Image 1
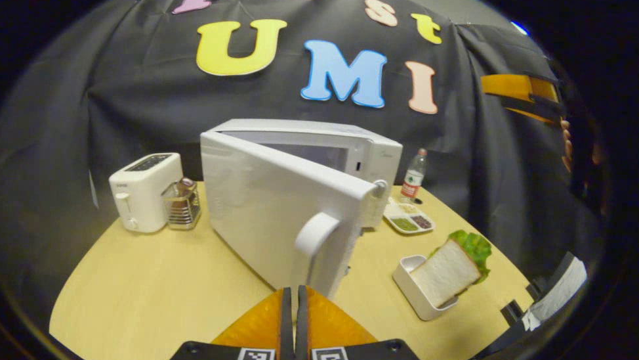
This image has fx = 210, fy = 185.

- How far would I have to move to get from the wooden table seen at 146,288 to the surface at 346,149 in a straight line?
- ~546 millimetres.
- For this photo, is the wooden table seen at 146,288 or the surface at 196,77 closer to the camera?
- The wooden table seen at 146,288.
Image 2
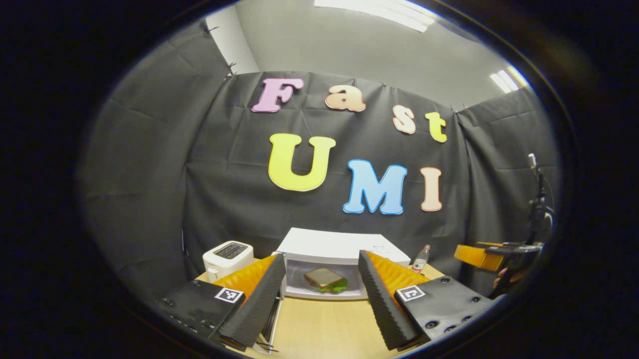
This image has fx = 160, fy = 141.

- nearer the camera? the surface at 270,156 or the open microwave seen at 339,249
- The open microwave seen at 339,249.
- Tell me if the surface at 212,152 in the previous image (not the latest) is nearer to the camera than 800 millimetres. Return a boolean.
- True
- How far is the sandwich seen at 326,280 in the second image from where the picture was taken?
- ~537 millimetres.
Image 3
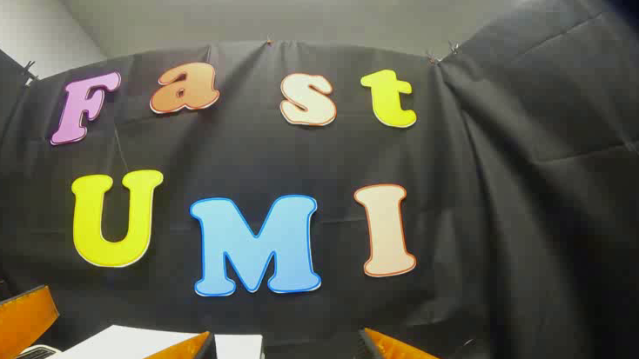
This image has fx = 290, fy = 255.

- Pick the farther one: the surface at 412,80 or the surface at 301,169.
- The surface at 412,80.
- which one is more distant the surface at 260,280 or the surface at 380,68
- The surface at 380,68.
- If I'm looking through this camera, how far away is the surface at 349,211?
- ~756 millimetres.
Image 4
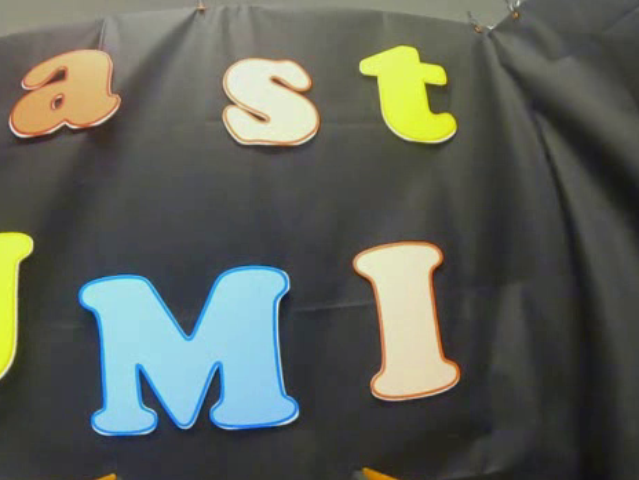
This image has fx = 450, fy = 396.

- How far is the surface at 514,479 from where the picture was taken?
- ~648 millimetres.
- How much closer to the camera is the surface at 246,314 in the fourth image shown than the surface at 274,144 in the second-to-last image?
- 111 millimetres.
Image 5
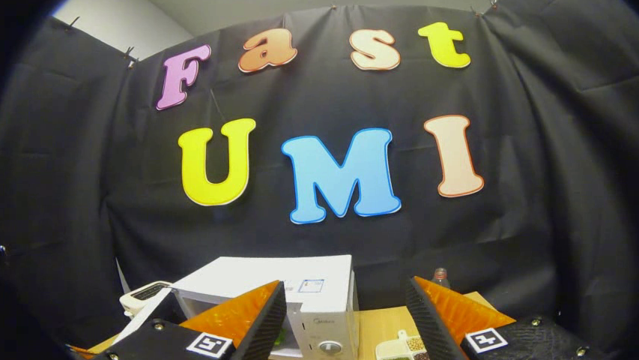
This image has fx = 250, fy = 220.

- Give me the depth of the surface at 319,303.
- ~360 millimetres.
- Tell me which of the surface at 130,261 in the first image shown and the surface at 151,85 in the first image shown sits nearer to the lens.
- The surface at 130,261 in the first image shown.
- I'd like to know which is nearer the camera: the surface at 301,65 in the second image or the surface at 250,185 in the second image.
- The surface at 250,185 in the second image.
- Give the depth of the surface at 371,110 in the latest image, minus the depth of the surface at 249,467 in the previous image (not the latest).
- 109 millimetres.
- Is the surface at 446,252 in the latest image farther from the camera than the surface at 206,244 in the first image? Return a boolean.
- True
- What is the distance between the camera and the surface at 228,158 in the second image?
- ~753 millimetres.
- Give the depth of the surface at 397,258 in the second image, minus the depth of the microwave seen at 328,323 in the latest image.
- 81 millimetres.
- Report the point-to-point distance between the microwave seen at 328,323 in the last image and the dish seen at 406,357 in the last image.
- ~254 millimetres.
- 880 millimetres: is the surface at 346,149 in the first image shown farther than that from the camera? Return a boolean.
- False
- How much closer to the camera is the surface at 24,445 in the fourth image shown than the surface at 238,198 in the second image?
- 218 millimetres.
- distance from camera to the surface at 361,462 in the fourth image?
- ~630 millimetres.
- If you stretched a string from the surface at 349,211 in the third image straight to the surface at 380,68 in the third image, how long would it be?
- ~637 millimetres.
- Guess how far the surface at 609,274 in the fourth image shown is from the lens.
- ~662 millimetres.
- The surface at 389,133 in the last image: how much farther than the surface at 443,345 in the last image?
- ~622 millimetres.
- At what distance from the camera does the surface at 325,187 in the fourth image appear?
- ~750 millimetres.
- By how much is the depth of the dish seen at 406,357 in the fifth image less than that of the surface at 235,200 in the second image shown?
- 358 millimetres.
